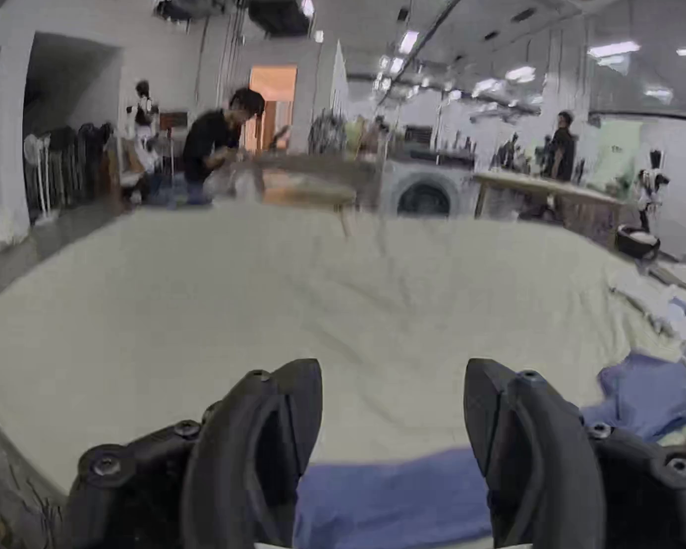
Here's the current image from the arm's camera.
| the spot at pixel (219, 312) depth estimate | 0.483 metres |
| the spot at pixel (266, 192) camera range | 1.842 metres |
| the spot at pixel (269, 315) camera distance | 0.493 metres |
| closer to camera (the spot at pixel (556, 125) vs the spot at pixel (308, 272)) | the spot at pixel (308, 272) |
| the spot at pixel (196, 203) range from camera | 0.987 metres |
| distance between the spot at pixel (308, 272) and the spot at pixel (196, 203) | 0.651 metres |
